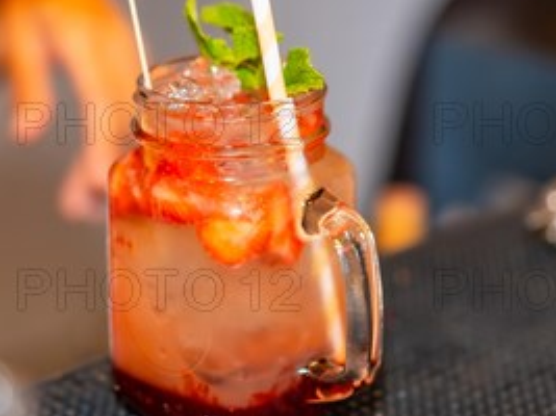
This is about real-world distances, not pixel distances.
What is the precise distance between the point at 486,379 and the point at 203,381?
182 mm

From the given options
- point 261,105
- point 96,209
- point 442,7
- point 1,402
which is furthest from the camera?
point 442,7

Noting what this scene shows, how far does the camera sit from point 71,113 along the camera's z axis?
2.51 metres

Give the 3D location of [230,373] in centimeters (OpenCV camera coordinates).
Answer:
(-2, 8, 70)

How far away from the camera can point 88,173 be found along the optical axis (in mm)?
997

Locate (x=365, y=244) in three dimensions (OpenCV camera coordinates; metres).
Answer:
(0.04, 0.02, 0.68)

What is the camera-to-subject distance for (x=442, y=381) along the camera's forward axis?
0.80 metres

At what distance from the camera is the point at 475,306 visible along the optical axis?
88cm

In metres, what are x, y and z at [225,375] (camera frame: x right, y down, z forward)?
(-0.03, 0.08, 0.70)

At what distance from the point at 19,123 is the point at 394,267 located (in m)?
0.32

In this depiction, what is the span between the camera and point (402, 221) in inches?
71.7

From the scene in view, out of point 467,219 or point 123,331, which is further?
point 467,219

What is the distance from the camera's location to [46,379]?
791mm

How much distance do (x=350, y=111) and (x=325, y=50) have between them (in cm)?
19

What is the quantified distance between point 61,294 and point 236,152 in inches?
74.8

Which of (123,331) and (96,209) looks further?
(96,209)

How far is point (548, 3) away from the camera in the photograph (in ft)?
5.08

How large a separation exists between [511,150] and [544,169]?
45 mm

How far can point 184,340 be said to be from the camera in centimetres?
70

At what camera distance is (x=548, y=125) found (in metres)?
1.44

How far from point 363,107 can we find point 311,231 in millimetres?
2386

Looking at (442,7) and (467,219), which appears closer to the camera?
(467,219)

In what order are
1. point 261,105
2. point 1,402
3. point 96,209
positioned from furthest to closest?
point 96,209, point 1,402, point 261,105
